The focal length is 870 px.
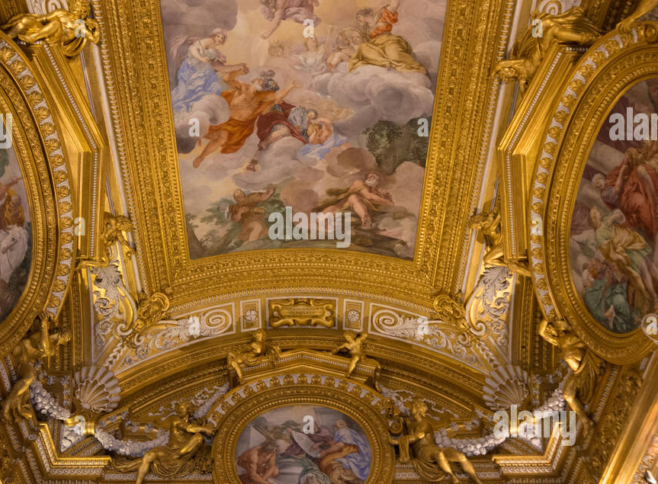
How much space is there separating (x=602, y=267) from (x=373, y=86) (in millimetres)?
4199

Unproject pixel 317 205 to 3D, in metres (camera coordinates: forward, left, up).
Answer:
(14.34, 0.19, 0.60)

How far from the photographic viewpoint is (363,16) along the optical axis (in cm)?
1219

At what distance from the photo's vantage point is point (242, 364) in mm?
13952

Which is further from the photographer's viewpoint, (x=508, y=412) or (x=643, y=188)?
(x=508, y=412)

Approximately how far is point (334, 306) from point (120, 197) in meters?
4.05

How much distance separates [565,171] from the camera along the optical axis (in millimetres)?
11773

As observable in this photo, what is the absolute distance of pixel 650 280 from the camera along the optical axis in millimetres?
10456

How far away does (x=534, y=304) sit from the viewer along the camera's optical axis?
44.9 ft

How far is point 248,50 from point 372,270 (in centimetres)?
440

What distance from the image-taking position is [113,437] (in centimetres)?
1287

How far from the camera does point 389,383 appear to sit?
14.3m

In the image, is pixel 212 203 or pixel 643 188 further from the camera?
pixel 212 203

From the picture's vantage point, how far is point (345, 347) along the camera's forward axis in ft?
46.6

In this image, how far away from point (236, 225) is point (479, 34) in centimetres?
498

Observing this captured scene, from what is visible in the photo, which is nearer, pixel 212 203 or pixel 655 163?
pixel 655 163

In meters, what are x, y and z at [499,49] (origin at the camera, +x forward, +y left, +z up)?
(12.12, -2.35, 2.66)

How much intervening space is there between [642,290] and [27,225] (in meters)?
7.94

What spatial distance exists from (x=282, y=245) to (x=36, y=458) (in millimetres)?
5212

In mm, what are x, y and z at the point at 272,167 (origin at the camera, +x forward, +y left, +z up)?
(13735, 894, 1180)

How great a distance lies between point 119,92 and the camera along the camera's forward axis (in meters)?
12.4
